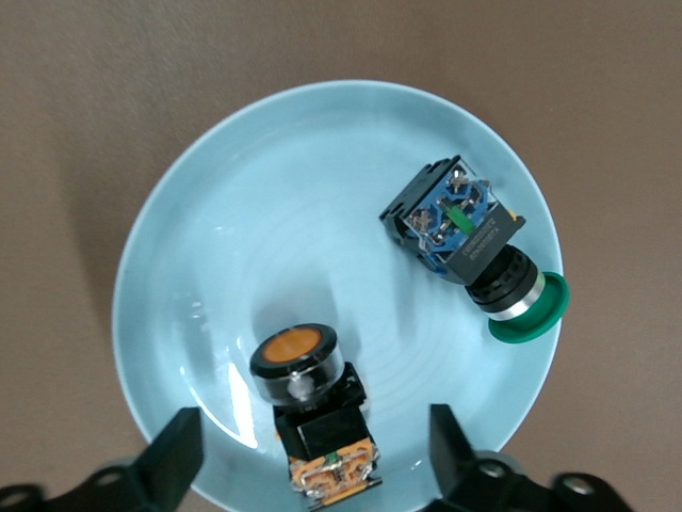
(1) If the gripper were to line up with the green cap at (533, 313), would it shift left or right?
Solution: right
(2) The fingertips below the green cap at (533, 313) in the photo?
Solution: yes
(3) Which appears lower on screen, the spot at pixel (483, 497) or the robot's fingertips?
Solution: the spot at pixel (483, 497)
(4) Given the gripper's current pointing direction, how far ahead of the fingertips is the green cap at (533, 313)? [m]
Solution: 0.011 m
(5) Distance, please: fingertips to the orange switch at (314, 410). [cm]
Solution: 0.8 cm
